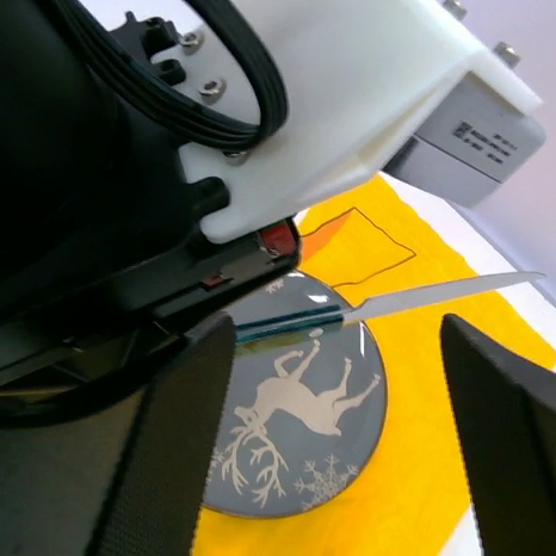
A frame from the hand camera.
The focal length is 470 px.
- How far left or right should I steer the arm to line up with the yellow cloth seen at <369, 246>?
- 3.0 centimeters right
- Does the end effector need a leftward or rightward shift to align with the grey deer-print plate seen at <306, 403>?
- left
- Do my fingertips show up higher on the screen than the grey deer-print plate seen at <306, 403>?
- yes
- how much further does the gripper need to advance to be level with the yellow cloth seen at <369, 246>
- approx. 26.9 centimeters
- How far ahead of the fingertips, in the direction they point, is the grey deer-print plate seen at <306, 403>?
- approx. 8.1 centimeters
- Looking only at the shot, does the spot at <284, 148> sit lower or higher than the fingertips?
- higher
